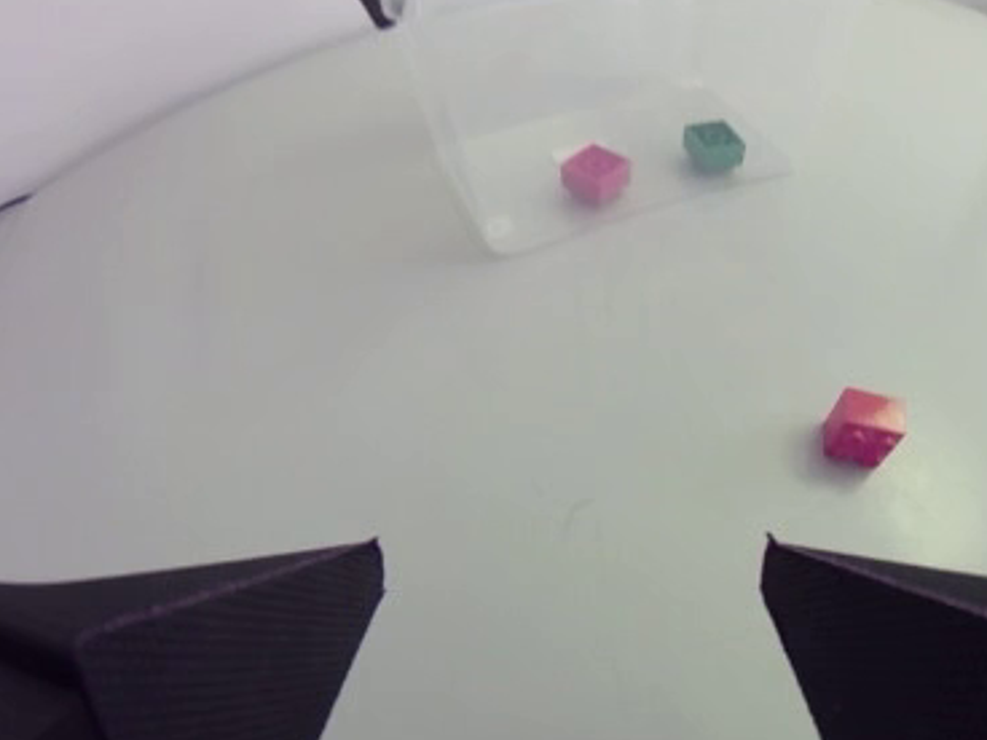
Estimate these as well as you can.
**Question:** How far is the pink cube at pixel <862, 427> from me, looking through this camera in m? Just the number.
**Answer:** 0.25

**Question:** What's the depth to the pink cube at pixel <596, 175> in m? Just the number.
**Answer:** 0.35

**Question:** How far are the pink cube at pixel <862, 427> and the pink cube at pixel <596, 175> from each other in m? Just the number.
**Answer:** 0.21

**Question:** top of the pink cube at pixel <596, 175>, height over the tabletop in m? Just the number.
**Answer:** 0.03

